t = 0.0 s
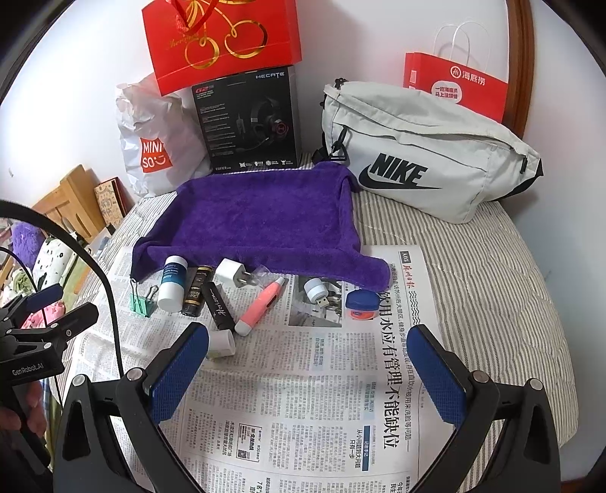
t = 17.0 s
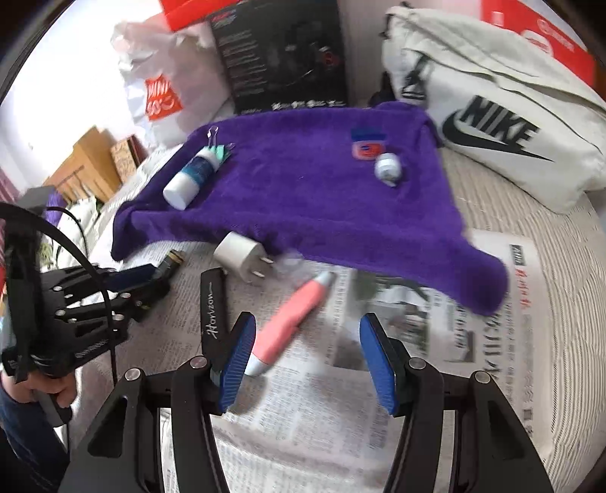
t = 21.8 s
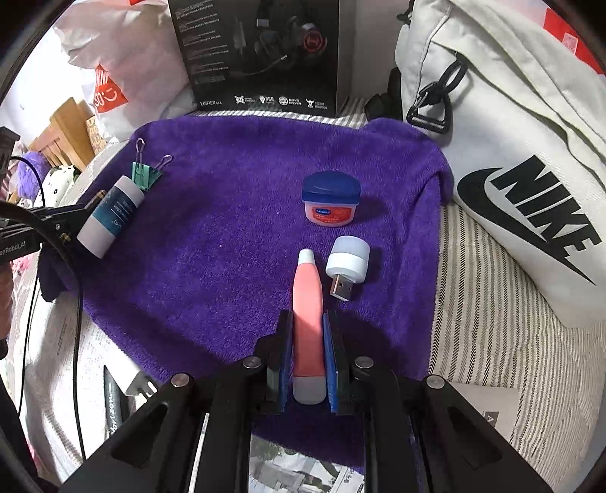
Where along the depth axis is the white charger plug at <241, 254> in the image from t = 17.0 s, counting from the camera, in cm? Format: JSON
{"answer_cm": 16.3}
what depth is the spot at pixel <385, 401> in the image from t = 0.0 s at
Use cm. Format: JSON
{"answer_cm": 18.7}
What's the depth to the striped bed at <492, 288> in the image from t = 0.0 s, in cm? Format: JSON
{"answer_cm": 25.8}
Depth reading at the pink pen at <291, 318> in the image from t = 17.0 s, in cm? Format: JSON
{"answer_cm": 14.5}
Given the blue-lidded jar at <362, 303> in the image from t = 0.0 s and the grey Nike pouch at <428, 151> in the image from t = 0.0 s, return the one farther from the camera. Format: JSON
{"answer": "grey Nike pouch"}
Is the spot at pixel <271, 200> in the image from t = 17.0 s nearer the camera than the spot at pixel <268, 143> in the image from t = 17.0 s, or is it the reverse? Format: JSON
{"answer": "spot at pixel <271, 200> in the image from t = 17.0 s"}
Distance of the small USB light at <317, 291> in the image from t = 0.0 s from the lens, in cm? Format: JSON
{"answer_cm": 26.0}
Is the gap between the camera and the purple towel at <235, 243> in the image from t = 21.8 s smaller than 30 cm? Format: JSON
{"answer": true}
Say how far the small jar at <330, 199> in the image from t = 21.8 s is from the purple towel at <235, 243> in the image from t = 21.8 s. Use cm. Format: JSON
{"answer_cm": 7.3}
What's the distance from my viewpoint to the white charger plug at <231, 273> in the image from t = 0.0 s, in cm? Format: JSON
{"answer_cm": 28.2}
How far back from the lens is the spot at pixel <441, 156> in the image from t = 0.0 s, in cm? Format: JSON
{"answer_cm": 29.1}
